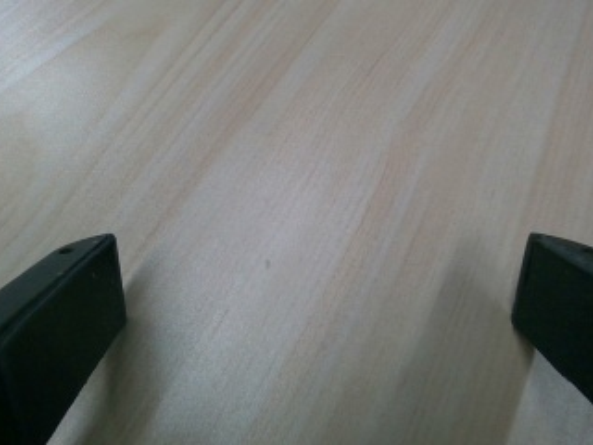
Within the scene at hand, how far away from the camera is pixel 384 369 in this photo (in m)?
0.094

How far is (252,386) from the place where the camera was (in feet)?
0.299

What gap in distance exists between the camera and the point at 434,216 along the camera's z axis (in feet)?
0.370

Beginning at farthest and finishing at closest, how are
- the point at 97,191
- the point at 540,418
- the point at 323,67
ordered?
the point at 323,67
the point at 97,191
the point at 540,418

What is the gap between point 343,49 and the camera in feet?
0.465

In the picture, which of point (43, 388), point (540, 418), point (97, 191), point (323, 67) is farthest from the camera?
point (323, 67)

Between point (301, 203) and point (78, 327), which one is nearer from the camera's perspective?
point (78, 327)

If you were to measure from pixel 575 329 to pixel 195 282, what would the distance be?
0.080 metres

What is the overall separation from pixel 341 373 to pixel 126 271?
5.9 cm

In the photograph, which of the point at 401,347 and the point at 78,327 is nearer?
the point at 78,327

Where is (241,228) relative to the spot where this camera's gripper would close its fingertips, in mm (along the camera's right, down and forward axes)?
(-19, -6, -5)

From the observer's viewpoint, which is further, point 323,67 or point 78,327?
point 323,67

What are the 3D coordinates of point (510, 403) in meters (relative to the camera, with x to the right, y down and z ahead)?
(0.048, 0.041, 0.092)

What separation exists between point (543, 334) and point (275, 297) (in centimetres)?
5.8

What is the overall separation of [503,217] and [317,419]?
73 mm

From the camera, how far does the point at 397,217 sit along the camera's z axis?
4.42 inches

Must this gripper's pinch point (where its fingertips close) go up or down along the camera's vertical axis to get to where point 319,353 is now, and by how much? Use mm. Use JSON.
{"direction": "down", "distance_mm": 23}

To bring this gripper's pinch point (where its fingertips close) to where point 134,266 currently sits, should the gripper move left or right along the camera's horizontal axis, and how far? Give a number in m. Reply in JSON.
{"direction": "left", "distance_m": 0.047}

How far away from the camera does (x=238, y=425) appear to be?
8.7 cm

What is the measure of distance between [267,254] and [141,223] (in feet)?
0.118

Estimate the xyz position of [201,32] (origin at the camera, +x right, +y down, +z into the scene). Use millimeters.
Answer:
(-34, -69, 143)

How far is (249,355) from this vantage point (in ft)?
0.309

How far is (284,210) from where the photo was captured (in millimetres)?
112

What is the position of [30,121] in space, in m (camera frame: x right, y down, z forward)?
(-0.084, -0.032, 0.122)

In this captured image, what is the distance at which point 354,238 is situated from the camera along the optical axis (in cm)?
10.9

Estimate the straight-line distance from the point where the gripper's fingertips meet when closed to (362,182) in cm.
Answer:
2.4
